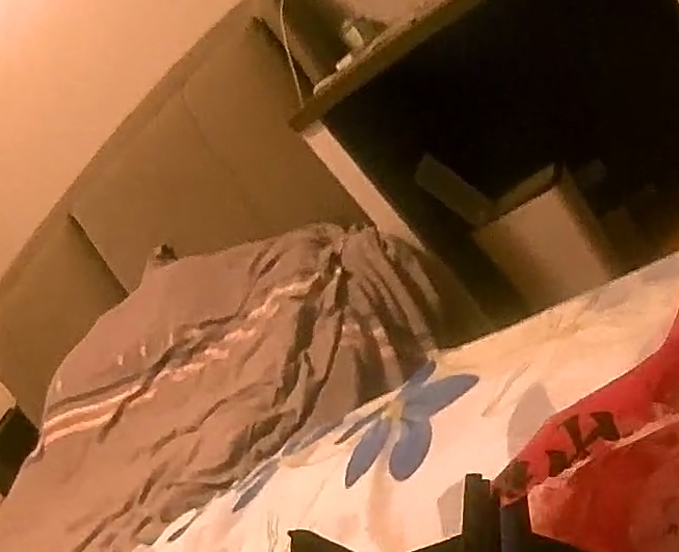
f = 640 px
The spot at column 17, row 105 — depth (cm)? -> 196.0
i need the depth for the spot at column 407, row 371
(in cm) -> 109.0
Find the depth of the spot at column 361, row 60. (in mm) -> 1222
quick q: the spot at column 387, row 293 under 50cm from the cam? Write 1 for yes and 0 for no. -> 0
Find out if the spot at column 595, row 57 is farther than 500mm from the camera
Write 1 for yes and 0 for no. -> 1
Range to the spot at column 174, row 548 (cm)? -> 46.7
